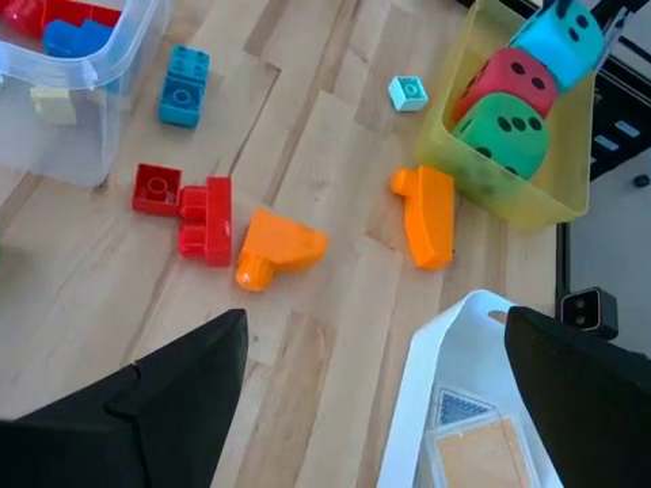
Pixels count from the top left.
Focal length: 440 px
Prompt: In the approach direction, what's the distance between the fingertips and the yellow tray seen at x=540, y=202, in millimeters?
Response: About 337 mm, forward only.

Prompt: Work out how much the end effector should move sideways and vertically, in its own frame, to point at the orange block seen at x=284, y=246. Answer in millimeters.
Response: It's 54 mm to the left and 59 mm down in the gripper's frame.

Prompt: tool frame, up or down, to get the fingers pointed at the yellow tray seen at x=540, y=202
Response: In gripper coordinates, the vertical direction toward the yellow tray seen at x=540, y=202 is down.

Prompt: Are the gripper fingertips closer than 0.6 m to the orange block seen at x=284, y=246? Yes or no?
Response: yes

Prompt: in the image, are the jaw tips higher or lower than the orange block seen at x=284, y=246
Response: The jaw tips are lower in the image.

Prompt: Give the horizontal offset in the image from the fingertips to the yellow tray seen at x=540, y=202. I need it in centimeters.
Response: Best guess: 19.1 cm to the right.

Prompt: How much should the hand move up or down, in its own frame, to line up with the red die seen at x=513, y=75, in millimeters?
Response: The up/down offset of the red die seen at x=513, y=75 from the tool axis, in the gripper frame, is 70 mm up.

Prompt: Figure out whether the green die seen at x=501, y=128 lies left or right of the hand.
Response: Looks like right.

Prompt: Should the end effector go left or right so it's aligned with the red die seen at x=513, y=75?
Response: Hmm, right.

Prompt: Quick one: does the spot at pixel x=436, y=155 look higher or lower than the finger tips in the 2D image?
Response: The spot at pixel x=436, y=155 is higher in the 2D image.

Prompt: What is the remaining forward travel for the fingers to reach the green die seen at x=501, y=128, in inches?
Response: Roughly 13.6 in ahead of the tips.

